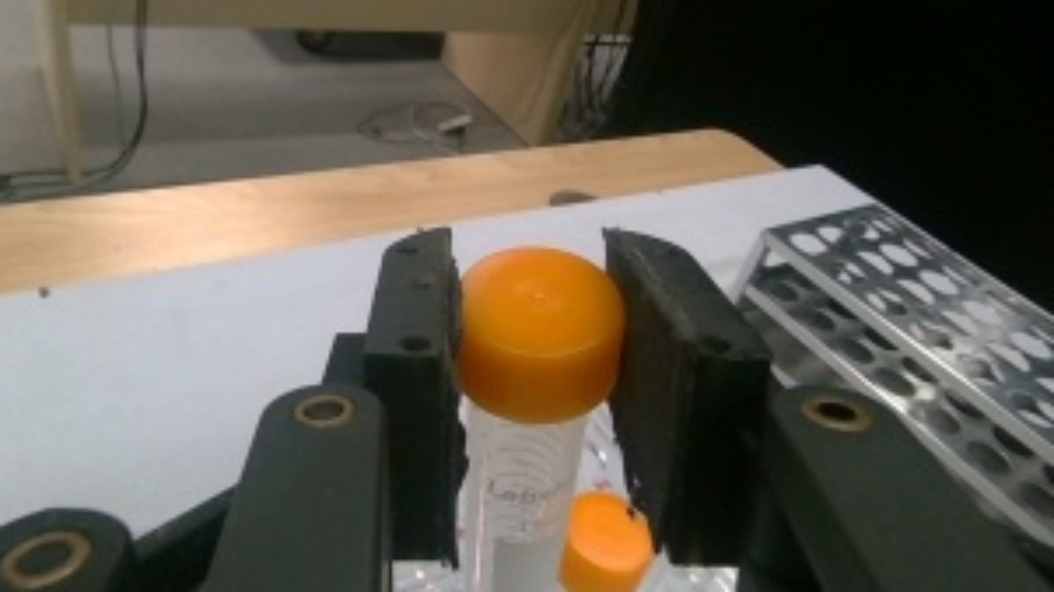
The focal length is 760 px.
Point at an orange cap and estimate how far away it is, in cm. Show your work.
Pixel: (541, 303)
Edge pixels: (541, 250), (541, 422)
Span in the image = 422 - 250 = 172 px
Real span: about 2.2 cm
Distance from the camera = focal length * real span / span in the image = 760 * 2.2 / 172 = 9.7 cm
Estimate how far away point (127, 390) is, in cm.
31.3
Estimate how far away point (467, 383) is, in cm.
9.6
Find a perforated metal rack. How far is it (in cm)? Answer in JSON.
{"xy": [1048, 422], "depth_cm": 30.2}
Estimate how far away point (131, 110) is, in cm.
178.3
